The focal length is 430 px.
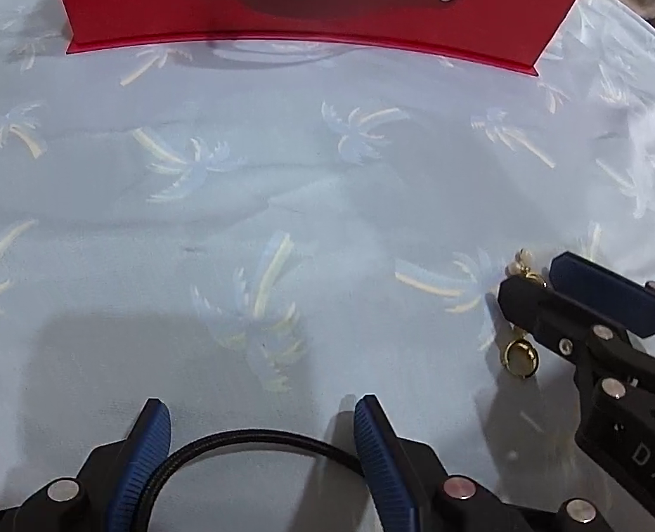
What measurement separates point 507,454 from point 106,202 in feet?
0.579

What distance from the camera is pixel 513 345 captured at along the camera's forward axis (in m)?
0.151

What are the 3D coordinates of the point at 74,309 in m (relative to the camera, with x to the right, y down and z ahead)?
(-0.086, 0.014, 0.129)

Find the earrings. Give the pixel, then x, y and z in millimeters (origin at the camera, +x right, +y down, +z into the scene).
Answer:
(519, 355), at (73, 32, 149)

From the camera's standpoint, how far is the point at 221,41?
22.8 cm

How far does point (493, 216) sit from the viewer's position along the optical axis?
187mm

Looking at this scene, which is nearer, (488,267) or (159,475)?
(159,475)

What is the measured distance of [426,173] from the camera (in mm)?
192

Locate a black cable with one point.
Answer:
(245, 436)

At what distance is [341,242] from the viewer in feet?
0.533

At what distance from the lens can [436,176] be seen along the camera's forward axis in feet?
0.633

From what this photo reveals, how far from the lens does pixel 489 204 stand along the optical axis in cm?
19.1

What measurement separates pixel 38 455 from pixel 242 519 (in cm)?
6.6

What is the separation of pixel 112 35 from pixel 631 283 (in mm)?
296

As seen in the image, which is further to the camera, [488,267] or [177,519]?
[488,267]

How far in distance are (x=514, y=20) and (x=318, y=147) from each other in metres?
0.182

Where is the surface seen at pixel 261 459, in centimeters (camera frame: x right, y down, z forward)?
(-1.8, 5.7, 11.7)

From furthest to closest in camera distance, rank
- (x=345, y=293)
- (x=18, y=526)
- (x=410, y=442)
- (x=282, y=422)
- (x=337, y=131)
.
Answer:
(x=337, y=131) → (x=345, y=293) → (x=282, y=422) → (x=410, y=442) → (x=18, y=526)

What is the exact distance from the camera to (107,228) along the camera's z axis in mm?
148
